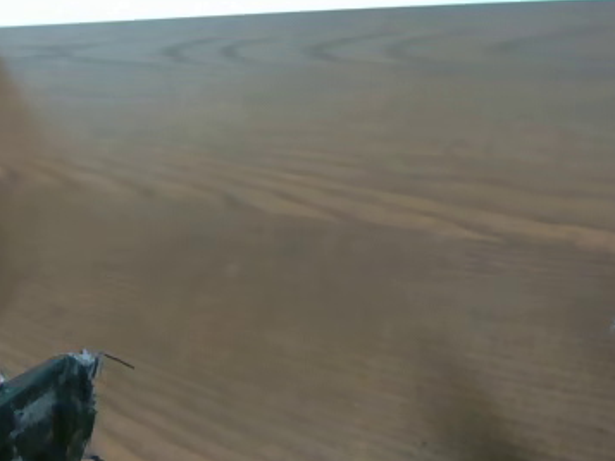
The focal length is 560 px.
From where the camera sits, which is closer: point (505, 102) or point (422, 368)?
point (422, 368)

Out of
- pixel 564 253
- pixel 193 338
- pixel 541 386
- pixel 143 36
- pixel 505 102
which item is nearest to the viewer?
pixel 541 386

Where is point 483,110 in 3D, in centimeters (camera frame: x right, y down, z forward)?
(13.9, -9.5, 42.9)

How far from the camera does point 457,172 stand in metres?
0.38

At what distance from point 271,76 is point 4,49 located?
1.738 feet

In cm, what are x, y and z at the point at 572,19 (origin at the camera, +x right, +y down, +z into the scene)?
(25.4, -20.2, 50.4)

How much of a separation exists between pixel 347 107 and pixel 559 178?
0.20 m

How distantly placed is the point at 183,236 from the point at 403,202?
0.516ft

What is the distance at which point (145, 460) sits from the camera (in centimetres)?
28.0

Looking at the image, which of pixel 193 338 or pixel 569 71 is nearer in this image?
pixel 193 338

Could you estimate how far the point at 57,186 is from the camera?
0.50 meters

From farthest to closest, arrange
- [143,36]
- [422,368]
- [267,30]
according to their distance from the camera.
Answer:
[143,36] > [267,30] > [422,368]

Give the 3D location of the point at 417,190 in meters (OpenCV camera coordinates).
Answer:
(0.076, -0.028, 0.377)

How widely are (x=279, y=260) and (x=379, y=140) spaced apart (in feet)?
0.45

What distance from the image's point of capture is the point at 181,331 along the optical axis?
336mm

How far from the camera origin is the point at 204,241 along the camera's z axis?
1.291 feet

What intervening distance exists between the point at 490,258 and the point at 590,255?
5.4 cm

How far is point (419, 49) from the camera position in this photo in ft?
1.76

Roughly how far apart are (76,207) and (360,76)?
0.28 metres

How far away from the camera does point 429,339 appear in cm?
28.7

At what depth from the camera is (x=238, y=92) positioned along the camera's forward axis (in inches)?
21.96

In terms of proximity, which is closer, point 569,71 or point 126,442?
point 126,442

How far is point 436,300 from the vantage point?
30.4cm
